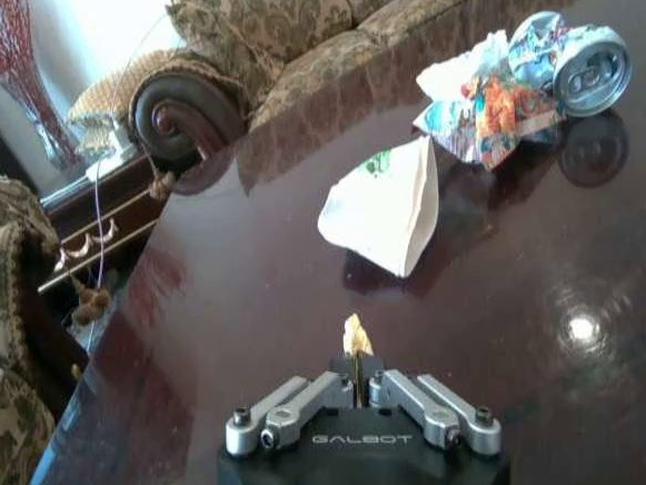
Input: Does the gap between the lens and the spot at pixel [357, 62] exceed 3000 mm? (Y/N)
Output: N
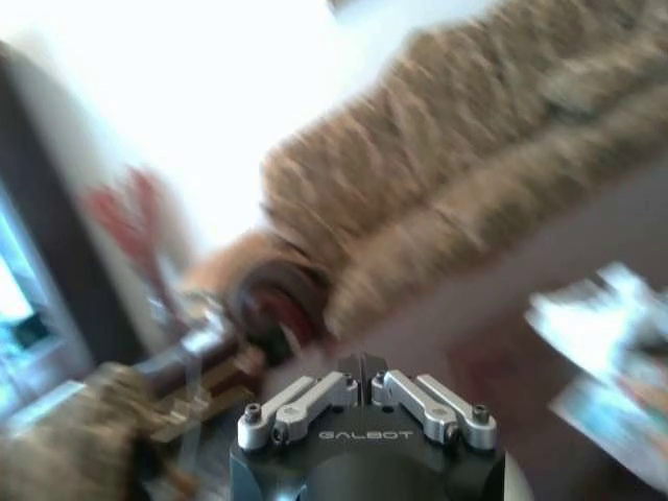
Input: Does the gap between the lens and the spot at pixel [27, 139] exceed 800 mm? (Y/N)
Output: Y
